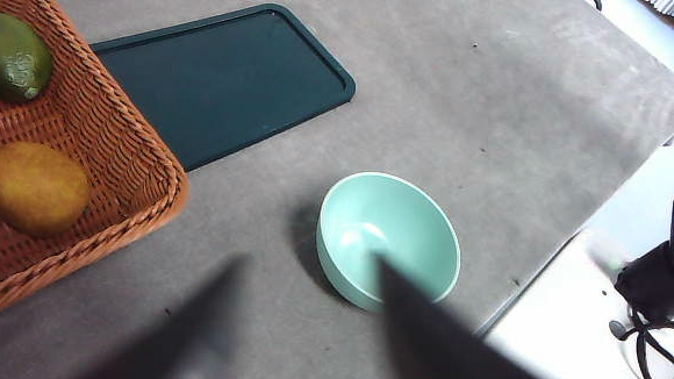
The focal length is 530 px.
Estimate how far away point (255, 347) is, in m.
0.385
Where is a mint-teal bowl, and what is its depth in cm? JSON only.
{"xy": [387, 238], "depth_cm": 46.8}
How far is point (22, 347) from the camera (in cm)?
33.7
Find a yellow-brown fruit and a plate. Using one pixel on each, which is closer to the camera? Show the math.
Yellow-brown fruit: at (35, 188), depth ≈ 34.6 cm
Plate: at (221, 81), depth ≈ 53.4 cm
Compare the depths: 34.6 < 53.4
Closer to the camera: yellow-brown fruit
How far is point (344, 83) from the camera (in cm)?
59.1
